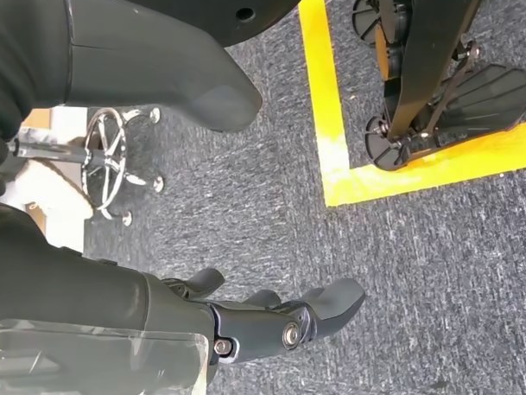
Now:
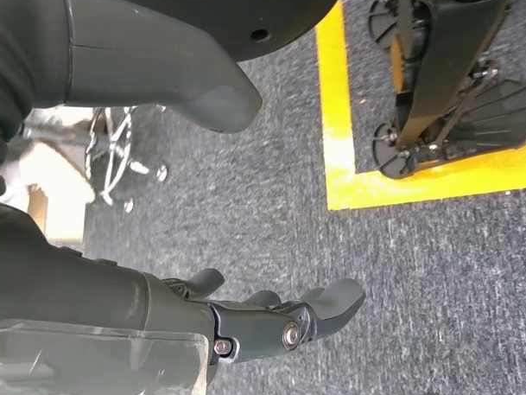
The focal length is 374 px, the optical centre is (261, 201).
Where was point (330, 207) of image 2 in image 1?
[328, 203]
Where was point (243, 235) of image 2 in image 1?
[243, 239]
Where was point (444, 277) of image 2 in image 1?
[445, 263]
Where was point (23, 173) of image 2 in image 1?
[20, 191]
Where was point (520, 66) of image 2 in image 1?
[503, 51]
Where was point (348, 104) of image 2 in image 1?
[338, 100]
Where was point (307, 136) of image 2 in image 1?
[300, 135]
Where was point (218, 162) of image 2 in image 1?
[213, 169]
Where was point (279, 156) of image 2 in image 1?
[274, 157]
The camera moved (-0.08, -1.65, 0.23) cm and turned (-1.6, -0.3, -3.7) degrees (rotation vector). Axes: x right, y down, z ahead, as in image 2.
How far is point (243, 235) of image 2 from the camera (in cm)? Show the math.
In image 1: (243, 239)
Lens distortion: small
With the camera's turn undone = (243, 239) rotated by (1.6, 0.3, 3.7) degrees = (243, 227)
Disparity in y = 227 - 235 = -8 px, too small to triangulate
Depth: about 79.9 cm
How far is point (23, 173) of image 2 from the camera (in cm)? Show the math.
In image 1: (20, 191)
Lens distortion: small
With the camera's turn undone = (20, 191) rotated by (1.6, 0.3, 3.7) degrees = (24, 165)
Disparity in y = 165 - 173 = -8 px, too small to triangulate
Depth: about 99.5 cm
